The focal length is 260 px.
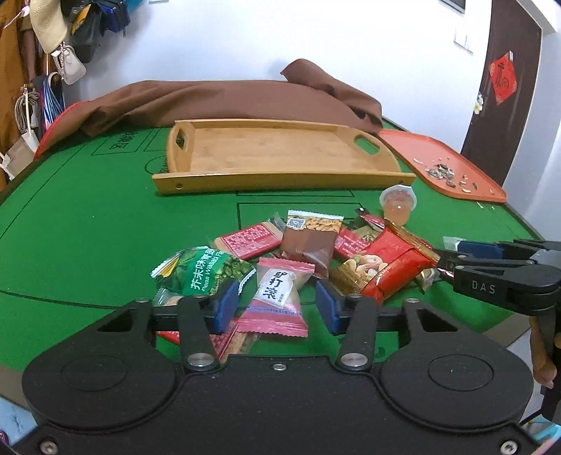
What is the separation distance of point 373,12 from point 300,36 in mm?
373

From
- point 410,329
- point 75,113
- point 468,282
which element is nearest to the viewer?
point 410,329

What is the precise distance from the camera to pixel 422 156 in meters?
0.542

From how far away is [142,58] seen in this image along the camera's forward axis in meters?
0.807

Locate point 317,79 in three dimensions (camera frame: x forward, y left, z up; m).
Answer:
(0.717, -0.117, 0.437)

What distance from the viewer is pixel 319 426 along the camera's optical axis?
0.039 metres

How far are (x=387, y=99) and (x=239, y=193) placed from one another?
3.626 feet

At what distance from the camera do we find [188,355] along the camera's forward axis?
0.199ft

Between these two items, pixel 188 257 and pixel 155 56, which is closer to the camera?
pixel 188 257

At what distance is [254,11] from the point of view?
2.562 ft

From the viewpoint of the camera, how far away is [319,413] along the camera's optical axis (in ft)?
0.139

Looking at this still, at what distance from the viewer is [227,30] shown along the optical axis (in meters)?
0.815

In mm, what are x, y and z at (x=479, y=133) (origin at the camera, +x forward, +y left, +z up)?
(1263, -1299, 567)

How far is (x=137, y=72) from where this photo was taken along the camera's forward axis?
2.751 ft

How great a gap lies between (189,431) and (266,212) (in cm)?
26.0

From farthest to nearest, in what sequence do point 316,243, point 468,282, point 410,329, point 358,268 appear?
1. point 316,243
2. point 358,268
3. point 468,282
4. point 410,329

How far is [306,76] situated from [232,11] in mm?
450

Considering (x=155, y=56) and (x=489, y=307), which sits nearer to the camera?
(x=489, y=307)

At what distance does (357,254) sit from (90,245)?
24.9 centimetres

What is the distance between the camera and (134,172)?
337 mm

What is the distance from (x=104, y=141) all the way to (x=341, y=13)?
1014 millimetres

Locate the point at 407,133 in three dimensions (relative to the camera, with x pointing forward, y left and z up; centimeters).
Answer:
(68.7, -38.5, 26.3)

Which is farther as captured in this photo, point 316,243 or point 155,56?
point 155,56
